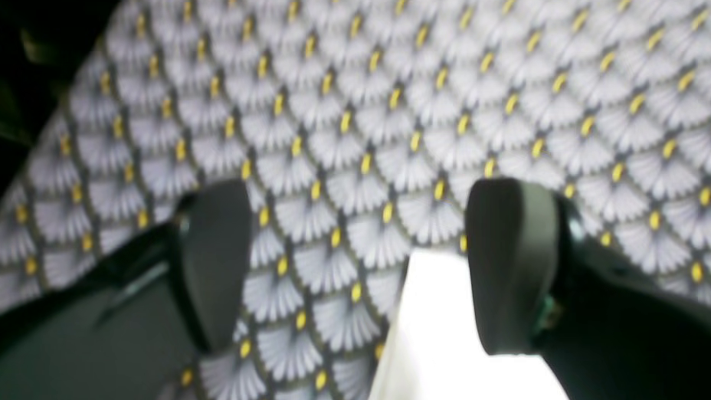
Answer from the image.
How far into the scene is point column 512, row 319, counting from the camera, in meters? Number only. 0.080
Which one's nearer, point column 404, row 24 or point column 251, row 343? point column 251, row 343
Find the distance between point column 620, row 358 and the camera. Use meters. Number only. 0.064
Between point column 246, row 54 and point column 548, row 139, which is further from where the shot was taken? point column 246, row 54
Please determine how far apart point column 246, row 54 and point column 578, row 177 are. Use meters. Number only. 0.192
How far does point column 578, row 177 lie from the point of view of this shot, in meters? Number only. 0.202
